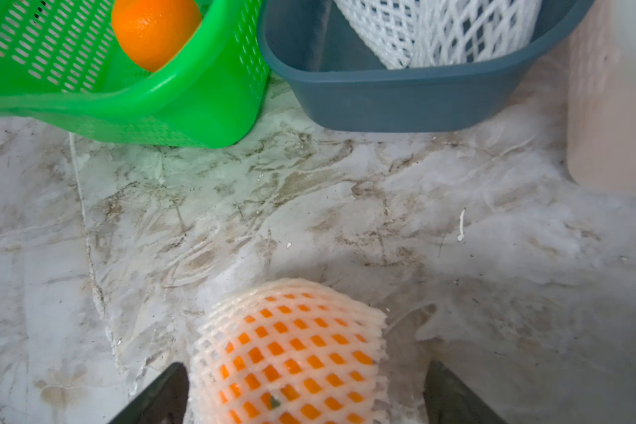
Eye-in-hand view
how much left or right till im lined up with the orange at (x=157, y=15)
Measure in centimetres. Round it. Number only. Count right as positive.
-12
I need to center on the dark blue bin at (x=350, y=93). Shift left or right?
right
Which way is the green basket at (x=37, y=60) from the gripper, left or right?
left
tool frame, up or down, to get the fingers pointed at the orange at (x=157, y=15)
up
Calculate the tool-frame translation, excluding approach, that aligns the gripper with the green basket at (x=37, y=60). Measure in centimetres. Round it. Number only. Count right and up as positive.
(-25, 10)
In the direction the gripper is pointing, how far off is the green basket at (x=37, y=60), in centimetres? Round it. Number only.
22
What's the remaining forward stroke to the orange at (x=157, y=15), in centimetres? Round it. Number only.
20
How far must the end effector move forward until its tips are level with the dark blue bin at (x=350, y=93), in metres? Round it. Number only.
0.10
